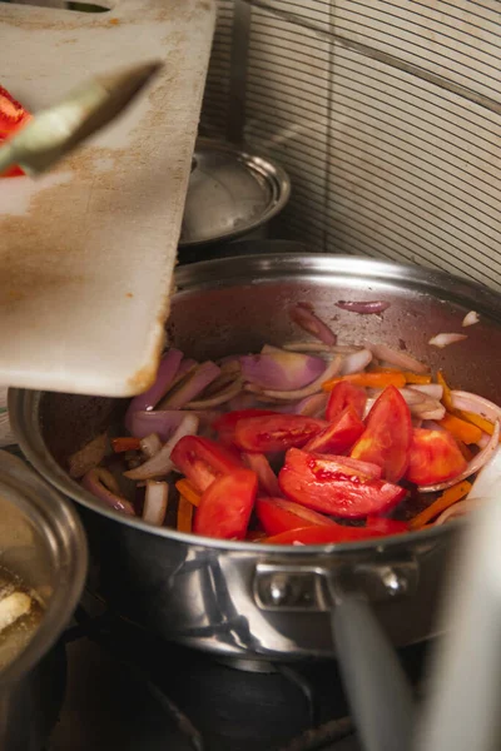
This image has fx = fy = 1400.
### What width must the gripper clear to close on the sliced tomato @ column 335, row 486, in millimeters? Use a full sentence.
The estimated width of the sliced tomato @ column 335, row 486 is 30 millimeters.

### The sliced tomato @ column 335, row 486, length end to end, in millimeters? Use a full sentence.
Physically, the sliced tomato @ column 335, row 486 is about 63 millimeters in length.

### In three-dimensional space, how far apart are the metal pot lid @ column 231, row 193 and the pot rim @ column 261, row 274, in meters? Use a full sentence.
As the crow flies, the metal pot lid @ column 231, row 193 to the pot rim @ column 261, row 274 is 0.143 meters.

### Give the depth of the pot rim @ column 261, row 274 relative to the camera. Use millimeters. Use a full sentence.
Seen from the camera, the pot rim @ column 261, row 274 lies at a depth of 810 millimeters.

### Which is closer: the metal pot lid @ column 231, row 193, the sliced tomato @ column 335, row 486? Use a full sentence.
Measured from the camera, the closer of the metal pot lid @ column 231, row 193 and the sliced tomato @ column 335, row 486 is the sliced tomato.

